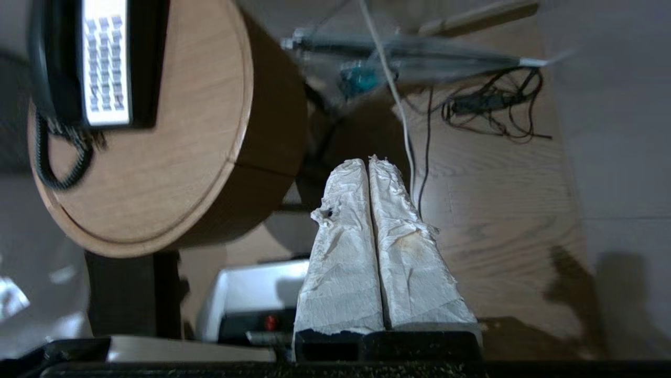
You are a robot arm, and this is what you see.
Distance of the point at (253, 105) from the lens?
Answer:
Its depth is about 14.9 in.
Depth estimate for the point at (355, 92), please.
Answer:
It's 32.2 in away.
How far back from the lens is the point at (421, 302)?
Answer:
It's about 2.7 in away.
